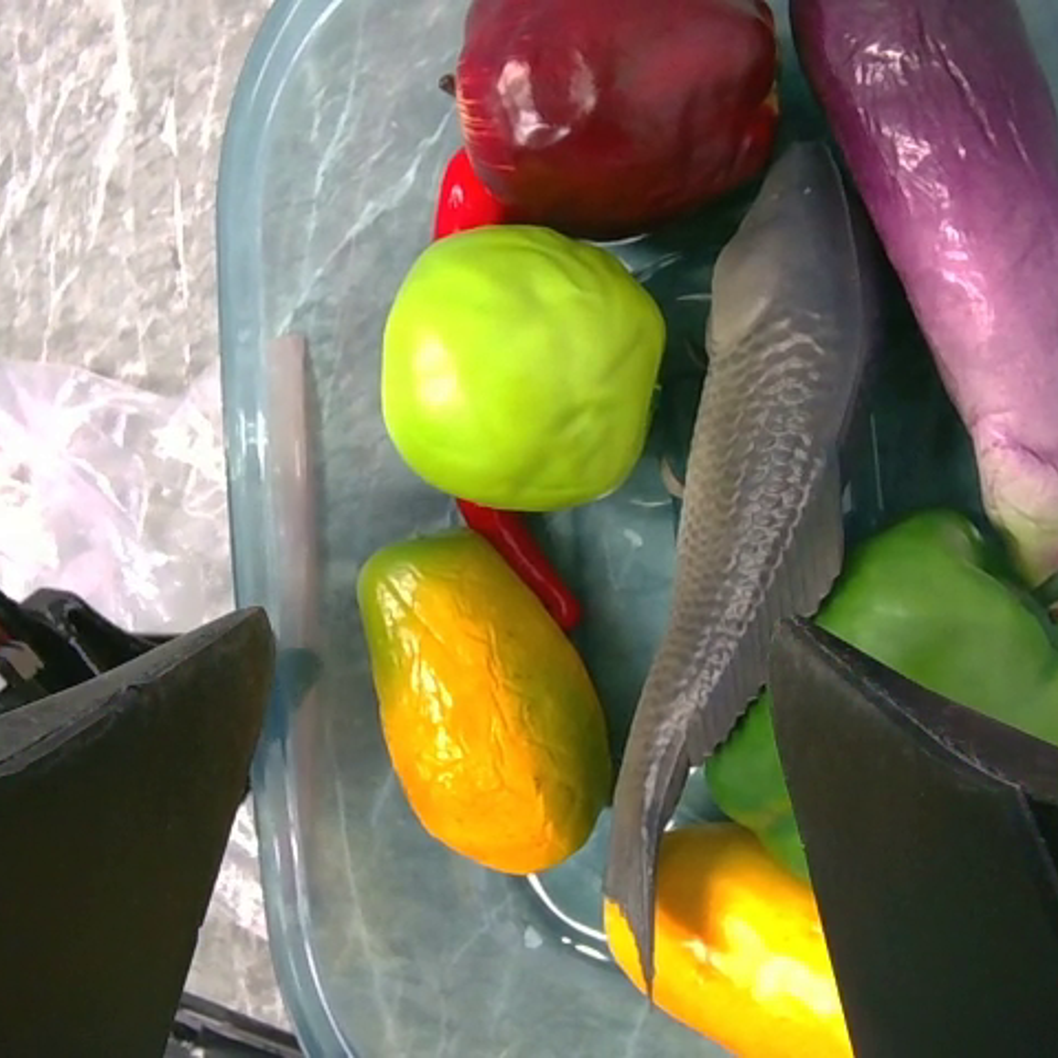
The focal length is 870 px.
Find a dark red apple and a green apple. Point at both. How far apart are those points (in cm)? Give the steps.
Dark red apple: pixel (611, 115), depth: about 20.9 cm
Green apple: pixel (523, 340), depth: about 20.7 cm
Offset across the image: about 5.9 cm
Depth offset = 20.9 - 20.7 = 0.2 cm
Total distance = sqrt(offset across the image^2 + depth offset^2) = sqrt(5.9^2 + 0.2^2) = 5.9 cm
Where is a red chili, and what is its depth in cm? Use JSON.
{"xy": [505, 530], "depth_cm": 28.6}
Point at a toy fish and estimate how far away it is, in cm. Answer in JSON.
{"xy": [794, 320], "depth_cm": 19.9}
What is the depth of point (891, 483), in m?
0.24
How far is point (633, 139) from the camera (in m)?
0.21
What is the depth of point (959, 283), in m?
0.19
